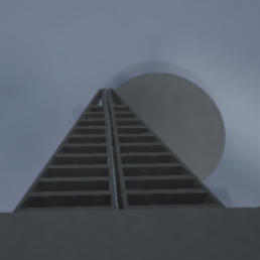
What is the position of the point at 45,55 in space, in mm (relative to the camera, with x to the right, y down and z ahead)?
(-70, -61, 178)

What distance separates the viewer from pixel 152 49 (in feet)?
0.556

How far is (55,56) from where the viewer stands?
177mm

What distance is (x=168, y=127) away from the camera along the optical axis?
18.4cm

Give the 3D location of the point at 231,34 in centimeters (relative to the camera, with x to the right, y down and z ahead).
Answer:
(7.0, -6.8, 16.2)

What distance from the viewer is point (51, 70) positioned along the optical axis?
181mm

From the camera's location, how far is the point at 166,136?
0.186 metres

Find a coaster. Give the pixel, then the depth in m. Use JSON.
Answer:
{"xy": [178, 118], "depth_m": 0.181}

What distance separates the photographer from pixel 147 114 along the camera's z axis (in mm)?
182

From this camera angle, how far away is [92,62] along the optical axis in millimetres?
176

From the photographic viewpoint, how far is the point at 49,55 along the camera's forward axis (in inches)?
6.98
